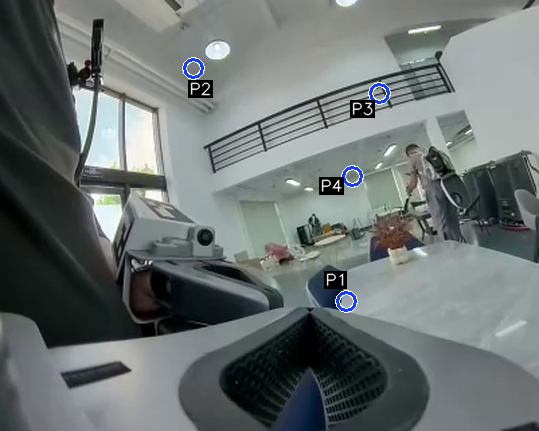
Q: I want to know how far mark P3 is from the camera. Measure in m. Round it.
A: 3.6 metres
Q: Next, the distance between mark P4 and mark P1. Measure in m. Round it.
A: 6.4 metres
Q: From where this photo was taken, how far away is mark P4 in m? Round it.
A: 6.3 metres
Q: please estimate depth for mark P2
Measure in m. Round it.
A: 4.7 metres
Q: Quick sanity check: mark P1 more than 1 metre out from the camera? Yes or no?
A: no
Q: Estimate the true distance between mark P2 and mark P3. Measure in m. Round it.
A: 4.7 metres
